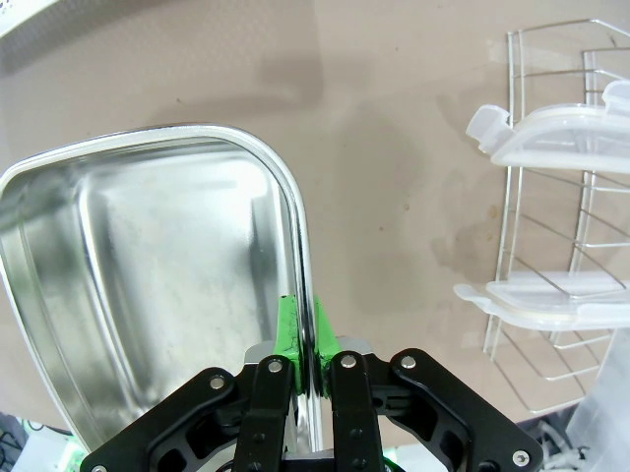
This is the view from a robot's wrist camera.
Query: So how far away from us is the point at (562, 113) in this picture (mm)? Leave out the unit.
Result: 129
Query: So how far away from us is the point at (408, 270) in this picture (mm)? Leave out the unit.
Result: 284
Query: So how far away from us is the point at (315, 154) in this picture (mm)? Leave out the unit.
Result: 255
Query: So how far away from us is the point at (549, 225) in this picture (mm)? Leave out the unit.
Result: 273
Query: So how far away from us is the point at (257, 455) in this picture (mm)? Leave out the unit.
Result: 70
